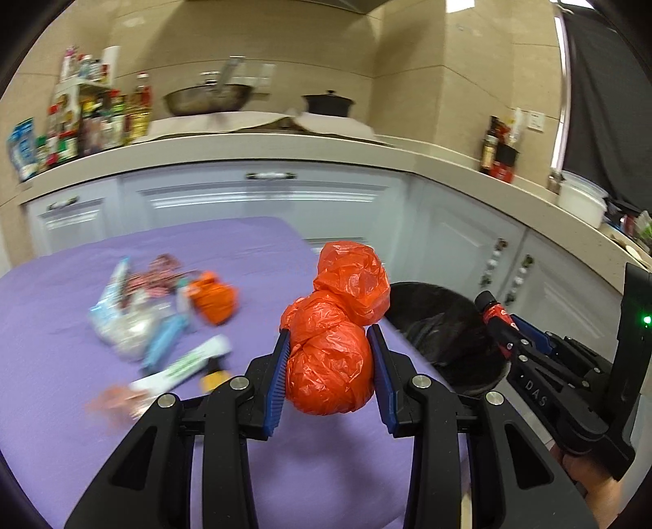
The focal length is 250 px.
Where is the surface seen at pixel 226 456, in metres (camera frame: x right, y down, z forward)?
(-0.025, 0.044, 0.044)

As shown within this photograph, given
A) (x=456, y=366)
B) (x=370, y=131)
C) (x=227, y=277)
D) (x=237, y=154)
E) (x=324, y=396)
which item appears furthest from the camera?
(x=370, y=131)

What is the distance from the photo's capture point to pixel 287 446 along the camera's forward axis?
0.14m

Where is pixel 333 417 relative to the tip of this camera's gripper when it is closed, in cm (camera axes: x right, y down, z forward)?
(0.3, 7.5, 3.7)

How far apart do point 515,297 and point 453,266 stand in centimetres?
19.6

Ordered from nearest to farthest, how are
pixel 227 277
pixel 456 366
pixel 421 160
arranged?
1. pixel 227 277
2. pixel 456 366
3. pixel 421 160

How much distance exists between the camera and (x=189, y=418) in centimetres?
6.0

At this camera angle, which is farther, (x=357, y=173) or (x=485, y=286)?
(x=357, y=173)

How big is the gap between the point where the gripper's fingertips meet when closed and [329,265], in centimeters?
4.0

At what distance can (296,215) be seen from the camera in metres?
0.64

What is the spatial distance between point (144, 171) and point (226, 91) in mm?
339

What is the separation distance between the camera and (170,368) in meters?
0.16

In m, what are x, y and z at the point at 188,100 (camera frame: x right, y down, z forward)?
(-0.417, -0.510, 0.516)

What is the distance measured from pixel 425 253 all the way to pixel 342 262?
626 millimetres

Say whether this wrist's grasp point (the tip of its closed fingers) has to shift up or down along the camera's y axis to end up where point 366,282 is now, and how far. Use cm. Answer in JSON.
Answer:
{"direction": "up", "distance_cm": 3.0}

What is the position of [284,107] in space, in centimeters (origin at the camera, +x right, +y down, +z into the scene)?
(-20.2, -73.9, 92.2)

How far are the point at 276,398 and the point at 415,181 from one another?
2.428 feet

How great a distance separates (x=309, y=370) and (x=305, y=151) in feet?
1.82

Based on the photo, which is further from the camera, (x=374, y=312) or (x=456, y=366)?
(x=456, y=366)

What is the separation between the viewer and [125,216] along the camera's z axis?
46.4 cm

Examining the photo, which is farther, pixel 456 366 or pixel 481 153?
pixel 481 153

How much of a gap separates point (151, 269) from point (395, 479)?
0.33 meters

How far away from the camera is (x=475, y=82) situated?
2.039 ft

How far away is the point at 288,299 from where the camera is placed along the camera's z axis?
282mm

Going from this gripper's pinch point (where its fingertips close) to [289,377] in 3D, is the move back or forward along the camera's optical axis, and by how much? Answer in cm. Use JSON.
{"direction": "back", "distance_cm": 3.6}

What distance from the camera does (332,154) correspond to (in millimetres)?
565

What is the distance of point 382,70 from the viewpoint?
870mm
